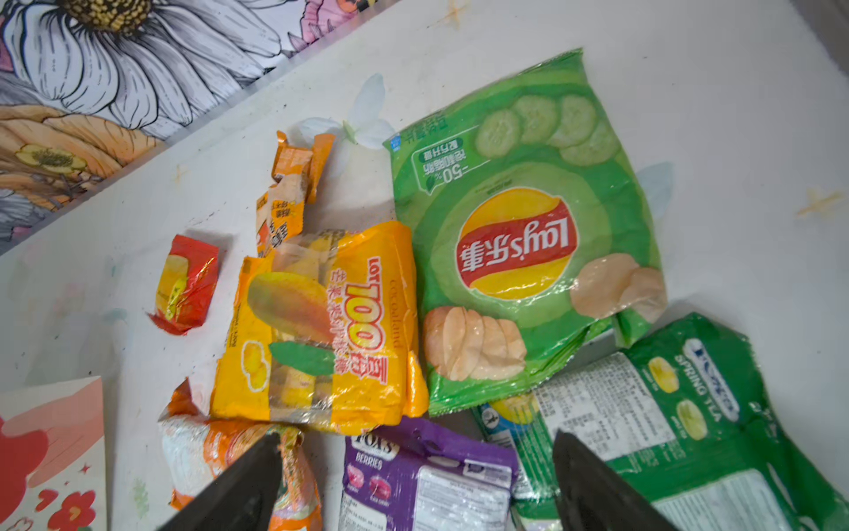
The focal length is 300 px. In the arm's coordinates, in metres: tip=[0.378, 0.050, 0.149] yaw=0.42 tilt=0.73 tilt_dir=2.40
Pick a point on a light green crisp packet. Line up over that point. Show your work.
Light green crisp packet: at (519, 239)
Where the gripper would land: (471, 392)
Offset right in the image ≈ 0.038 m
Offset up in the image ≈ 0.097 m
Image right, in the arm's axes = (cos(yaw), sin(yaw)) = (cos(0.42), sin(0.42)) = (0.913, 0.408)
Image up, in the arm's axes = (-sin(yaw), cos(yaw)) = (-0.408, 0.913)
Move = offset right × image right + offset up × image up = 0.038 × (0.913, 0.408) + 0.097 × (-0.408, 0.913) = (-0.005, 0.104) m
Goal = tip + move = (0.378, 0.050) + (-0.005, 0.104) = (0.373, 0.154) m
Distance to move = √((-0.005)² + 0.104²) = 0.104 m
Lined up already (within 0.02 m)? 0.104 ≥ 0.02, so no
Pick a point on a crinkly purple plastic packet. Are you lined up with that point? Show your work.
Crinkly purple plastic packet: at (427, 479)
Where the gripper would land: (471, 392)
Offset right in the image ≈ -0.030 m
Offset up in the image ≈ -0.049 m
Image right, in the arm's axes = (cos(yaw), sin(yaw)) = (cos(0.42), sin(0.42)) = (0.913, 0.408)
Image up, in the arm's axes = (-sin(yaw), cos(yaw)) = (-0.408, 0.913)
Move = offset right × image right + offset up × image up = -0.030 × (0.913, 0.408) + (-0.049) × (-0.408, 0.913) = (-0.007, -0.057) m
Goal = tip + move = (0.378, 0.050) + (-0.007, -0.057) = (0.371, -0.007) m
Distance to move = √((-0.007)² + (-0.057)²) = 0.057 m
Lined up (within 0.02 m)? 0.057 ≥ 0.02, so no
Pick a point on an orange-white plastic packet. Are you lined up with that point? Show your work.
Orange-white plastic packet: at (207, 455)
Where the gripper would land: (471, 392)
Offset right in the image ≈ -0.181 m
Offset up in the image ≈ -0.040 m
Image right, in the arm's axes = (cos(yaw), sin(yaw)) = (cos(0.42), sin(0.42)) = (0.913, 0.408)
Image up, in the arm's axes = (-sin(yaw), cos(yaw)) = (-0.408, 0.913)
Move = offset right × image right + offset up × image up = -0.181 × (0.913, 0.408) + (-0.040) × (-0.408, 0.913) = (-0.149, -0.110) m
Goal = tip + move = (0.378, 0.050) + (-0.149, -0.110) = (0.229, -0.060) m
Distance to move = √((-0.149)² + (-0.110)²) = 0.185 m
Lined up (within 0.02 m)? 0.185 ≥ 0.02, so no
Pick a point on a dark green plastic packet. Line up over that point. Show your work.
Dark green plastic packet: at (666, 414)
Where the gripper would land: (471, 392)
Offset right in the image ≈ 0.108 m
Offset up in the image ≈ -0.006 m
Image right, in the arm's axes = (cos(yaw), sin(yaw)) = (cos(0.42), sin(0.42)) = (0.913, 0.408)
Image up, in the arm's axes = (-sin(yaw), cos(yaw)) = (-0.408, 0.913)
Move = offset right × image right + offset up × image up = 0.108 × (0.913, 0.408) + (-0.006) × (-0.408, 0.913) = (0.101, 0.039) m
Goal = tip + move = (0.378, 0.050) + (0.101, 0.039) = (0.479, 0.089) m
Distance to move = √(0.101² + 0.039²) = 0.108 m
Lined up already (within 0.02 m)? 0.108 ≥ 0.02, so no
